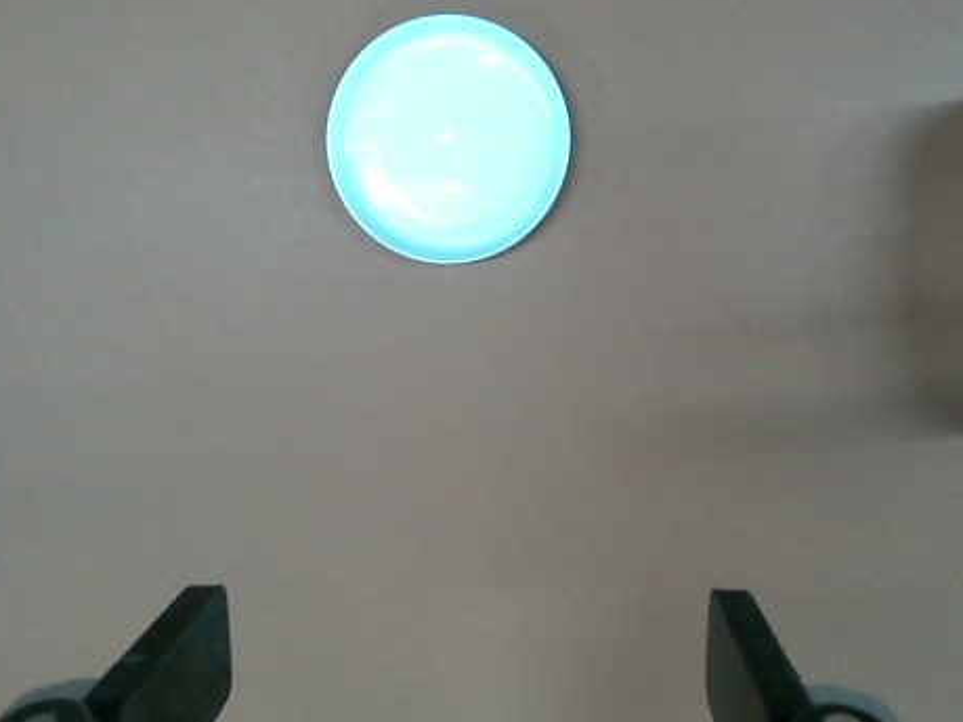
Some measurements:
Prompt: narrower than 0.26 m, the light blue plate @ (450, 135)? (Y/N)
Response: Y

